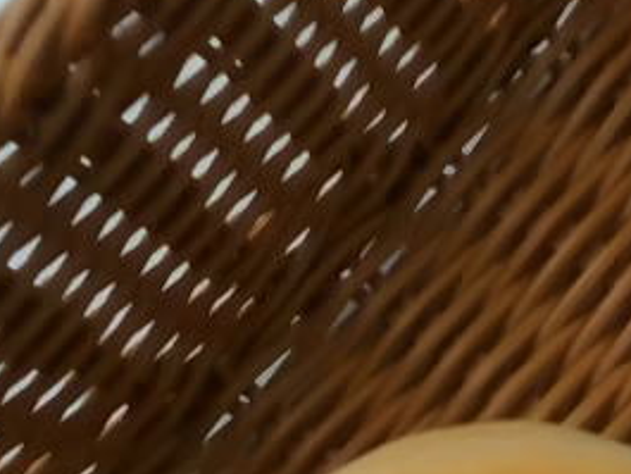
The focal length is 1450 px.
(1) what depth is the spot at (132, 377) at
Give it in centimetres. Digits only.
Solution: 22.3
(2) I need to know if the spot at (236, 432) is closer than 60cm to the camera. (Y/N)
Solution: Y.
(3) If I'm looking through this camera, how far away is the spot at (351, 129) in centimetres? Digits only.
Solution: 22.9
